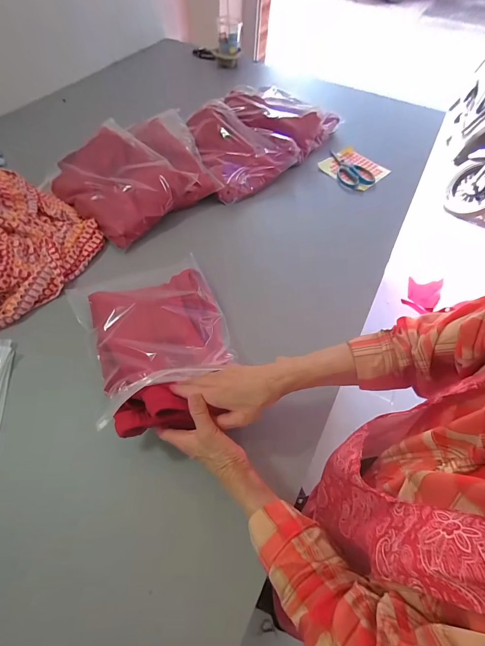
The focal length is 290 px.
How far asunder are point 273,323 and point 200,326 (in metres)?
0.327

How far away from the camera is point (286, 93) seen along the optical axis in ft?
3.238

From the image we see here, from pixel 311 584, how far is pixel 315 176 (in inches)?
34.85

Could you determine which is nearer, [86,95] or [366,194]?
[366,194]

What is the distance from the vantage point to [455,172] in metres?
2.093

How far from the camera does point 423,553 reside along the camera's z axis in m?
0.165

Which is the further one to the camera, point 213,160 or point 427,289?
point 427,289

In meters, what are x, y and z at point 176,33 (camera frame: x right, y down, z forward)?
(-0.273, -1.194, 1.257)

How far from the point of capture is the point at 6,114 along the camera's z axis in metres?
1.011

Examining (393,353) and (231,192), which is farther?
(231,192)

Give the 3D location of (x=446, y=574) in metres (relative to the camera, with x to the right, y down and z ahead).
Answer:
(0.109, 0.134, 0.147)

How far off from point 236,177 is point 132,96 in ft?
2.276

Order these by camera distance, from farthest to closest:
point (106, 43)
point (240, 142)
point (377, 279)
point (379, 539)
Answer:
point (106, 43) > point (240, 142) > point (377, 279) > point (379, 539)

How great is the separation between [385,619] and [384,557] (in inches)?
1.77

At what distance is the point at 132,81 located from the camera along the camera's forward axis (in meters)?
1.040

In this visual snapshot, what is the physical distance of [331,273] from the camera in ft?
2.335

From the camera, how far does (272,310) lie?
0.746 metres

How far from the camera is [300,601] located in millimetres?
236

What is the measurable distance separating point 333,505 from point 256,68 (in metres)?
1.521

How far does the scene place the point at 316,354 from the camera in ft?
1.179

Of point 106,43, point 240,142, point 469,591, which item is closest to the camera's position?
point 469,591

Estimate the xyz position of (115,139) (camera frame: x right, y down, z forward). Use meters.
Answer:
(-0.303, -0.434, 0.703)

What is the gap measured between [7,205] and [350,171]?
84.5 centimetres
